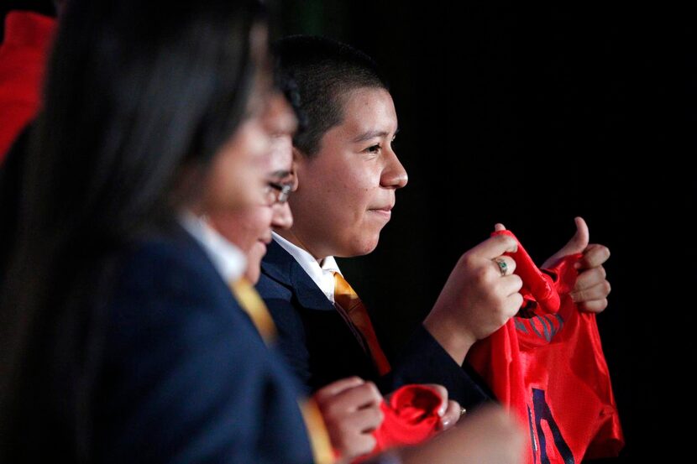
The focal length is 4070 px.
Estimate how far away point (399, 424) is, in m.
3.766
